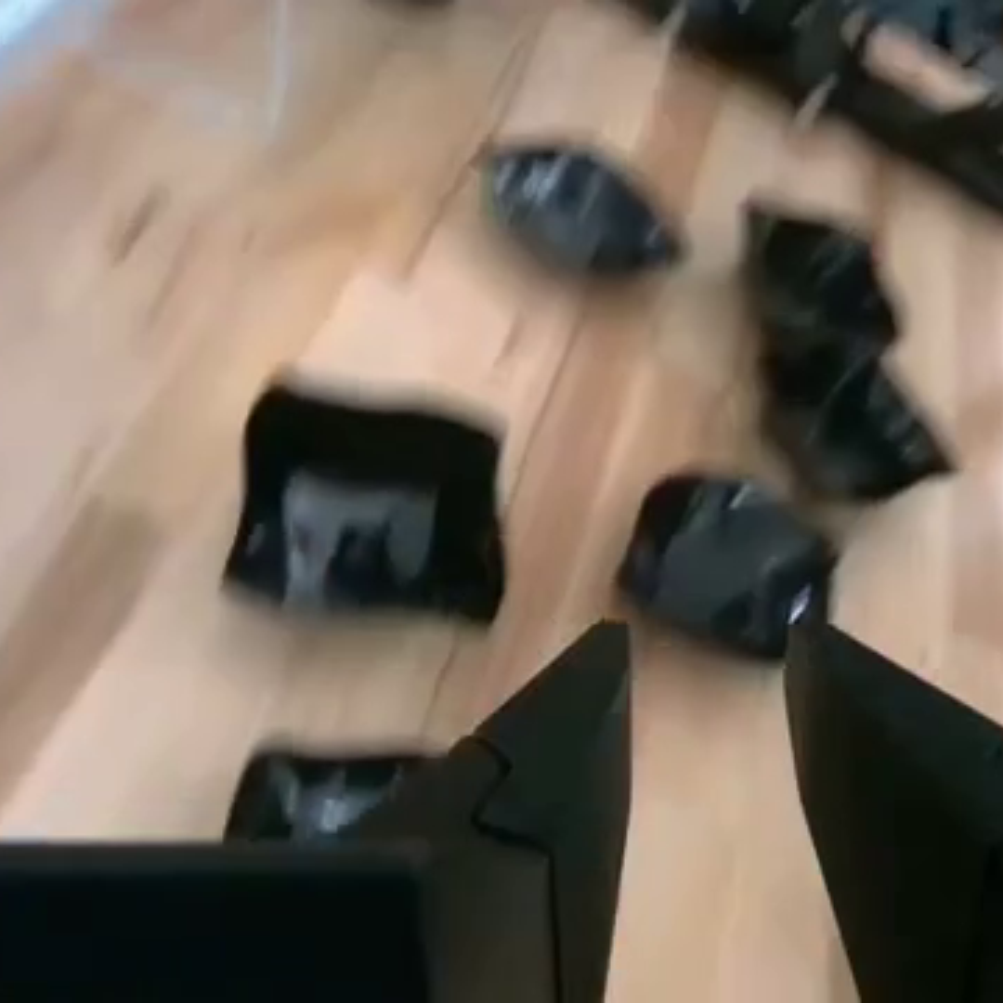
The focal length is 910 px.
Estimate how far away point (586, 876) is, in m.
0.071
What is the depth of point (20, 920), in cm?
3.5
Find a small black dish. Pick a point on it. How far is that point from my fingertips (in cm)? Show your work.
Where the fingertips would meet: pixel (717, 668), depth ≈ 11.0 cm
Small black dish: pixel (728, 561), depth ≈ 36.7 cm
Ahead = object depth - fingertip depth = 36.7 - 11.0 = 25.7 cm
Right of the fingertips ≈ 2.9 cm
Down from the fingertips ≈ 0.1 cm
Straight-line distance = √(ahead² + right² + down²) = √(25.7² + 2.9² + 0.1²) = 25.9 cm
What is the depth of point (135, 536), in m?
0.305
